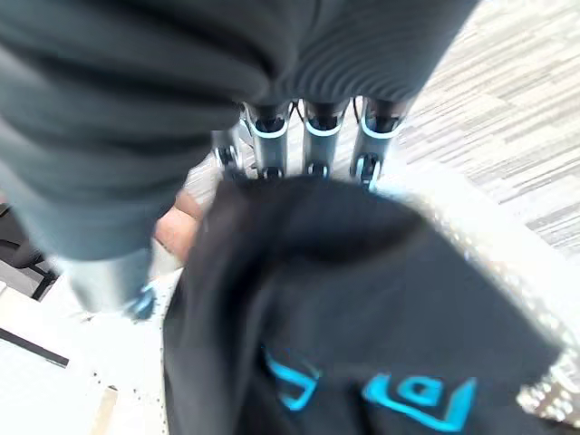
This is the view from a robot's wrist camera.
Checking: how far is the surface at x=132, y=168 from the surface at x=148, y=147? Somewhere around 0.7 centimetres.
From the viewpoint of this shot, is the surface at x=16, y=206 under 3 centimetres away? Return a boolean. false
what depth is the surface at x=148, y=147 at Roughly 6.6 centimetres from the viewpoint.
